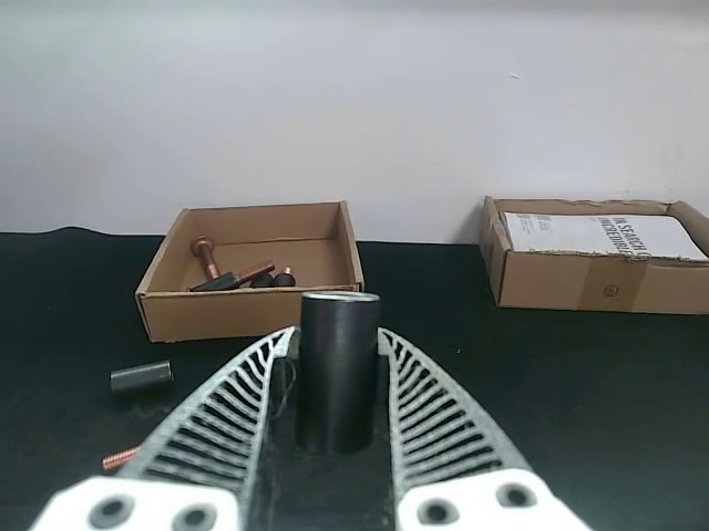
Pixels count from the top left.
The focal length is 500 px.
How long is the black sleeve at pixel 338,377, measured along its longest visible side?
3.8 cm
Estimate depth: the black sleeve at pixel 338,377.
11.9 cm
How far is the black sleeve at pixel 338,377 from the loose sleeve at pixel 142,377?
24.3 cm
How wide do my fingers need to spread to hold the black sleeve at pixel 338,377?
1.9 cm
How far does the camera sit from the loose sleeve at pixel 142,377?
32.0 cm
